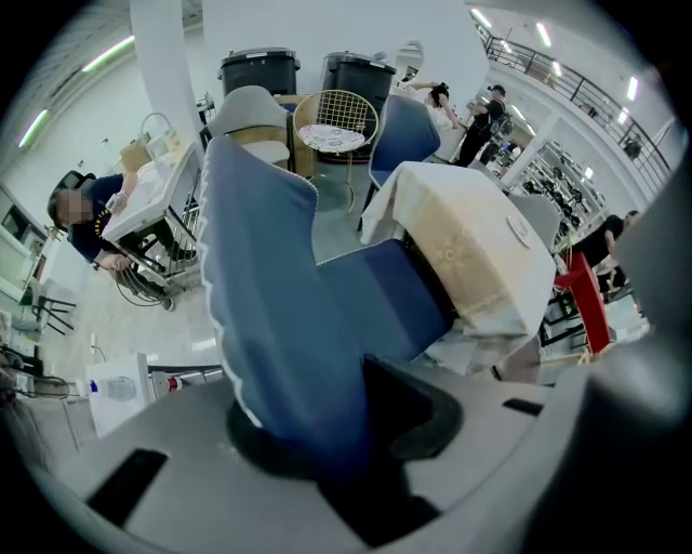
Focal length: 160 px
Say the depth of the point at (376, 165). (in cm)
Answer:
73 centimeters
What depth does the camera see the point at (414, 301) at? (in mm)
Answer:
486 millimeters
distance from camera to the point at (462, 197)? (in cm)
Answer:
41 centimeters
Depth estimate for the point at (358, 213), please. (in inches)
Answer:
48 inches
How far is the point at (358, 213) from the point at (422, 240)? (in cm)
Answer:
82 centimeters
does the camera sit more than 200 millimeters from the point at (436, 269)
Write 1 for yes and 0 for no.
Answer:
1
